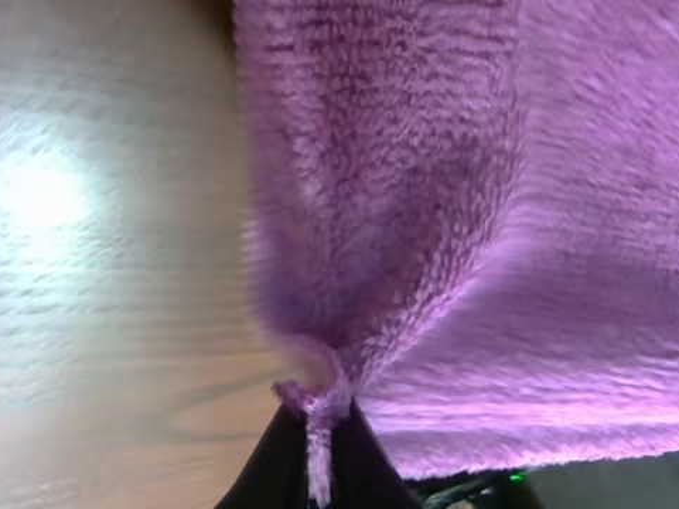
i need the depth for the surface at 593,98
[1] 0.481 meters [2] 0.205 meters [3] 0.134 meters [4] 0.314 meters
3

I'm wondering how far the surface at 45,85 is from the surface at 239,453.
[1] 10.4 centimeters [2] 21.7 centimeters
2

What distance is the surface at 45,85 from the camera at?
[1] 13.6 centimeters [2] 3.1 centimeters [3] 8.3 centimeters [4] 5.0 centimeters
3

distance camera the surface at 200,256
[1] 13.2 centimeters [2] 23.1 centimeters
1

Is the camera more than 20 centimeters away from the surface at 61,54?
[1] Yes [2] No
2

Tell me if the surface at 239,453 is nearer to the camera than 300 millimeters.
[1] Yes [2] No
1

